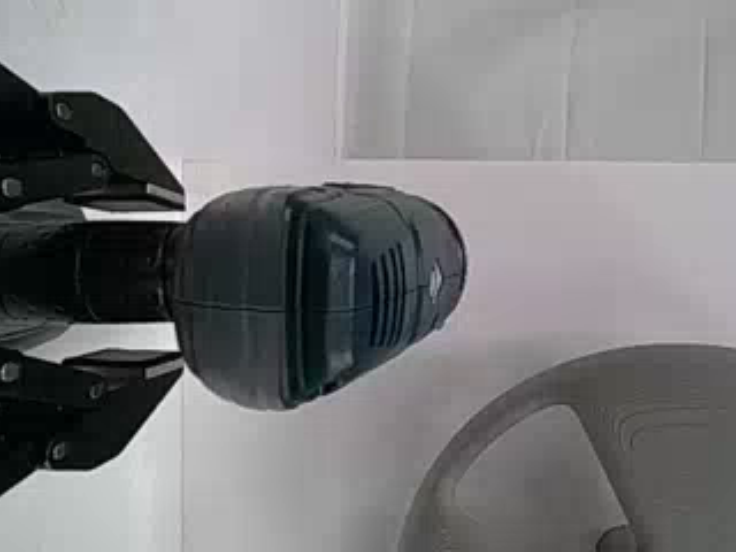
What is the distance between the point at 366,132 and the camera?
0.887 metres

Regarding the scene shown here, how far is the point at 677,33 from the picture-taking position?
32.66 inches

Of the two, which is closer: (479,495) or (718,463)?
(718,463)

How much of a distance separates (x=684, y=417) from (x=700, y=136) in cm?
81.5

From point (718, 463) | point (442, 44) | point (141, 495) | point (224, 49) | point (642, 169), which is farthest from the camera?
point (442, 44)

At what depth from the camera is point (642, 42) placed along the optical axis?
2.742 ft

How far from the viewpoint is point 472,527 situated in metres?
0.241

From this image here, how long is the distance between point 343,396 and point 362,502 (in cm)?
7.1

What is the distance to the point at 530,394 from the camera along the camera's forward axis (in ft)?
0.793

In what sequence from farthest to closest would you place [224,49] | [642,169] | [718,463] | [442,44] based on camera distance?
[442,44] → [224,49] → [642,169] → [718,463]

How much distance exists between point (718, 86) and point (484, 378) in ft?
2.726

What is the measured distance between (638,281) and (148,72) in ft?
1.061

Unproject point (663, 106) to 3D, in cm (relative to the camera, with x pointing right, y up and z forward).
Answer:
(51.0, 29.2, 83.5)

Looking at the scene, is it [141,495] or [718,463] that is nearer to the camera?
[718,463]

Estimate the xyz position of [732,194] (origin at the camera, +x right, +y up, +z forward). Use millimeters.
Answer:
(222, 50, 292)

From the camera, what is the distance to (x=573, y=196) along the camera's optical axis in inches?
11.96

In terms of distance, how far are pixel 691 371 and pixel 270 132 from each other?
1.414 ft

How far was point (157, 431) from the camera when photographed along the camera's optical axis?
32.7cm

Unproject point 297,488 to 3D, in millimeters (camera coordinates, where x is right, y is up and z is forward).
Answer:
(-46, -142, 330)

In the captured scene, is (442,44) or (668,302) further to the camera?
(442,44)

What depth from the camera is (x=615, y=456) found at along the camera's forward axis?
8.53 inches

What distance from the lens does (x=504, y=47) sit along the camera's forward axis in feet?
2.827

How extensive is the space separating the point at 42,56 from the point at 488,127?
75.6 centimetres
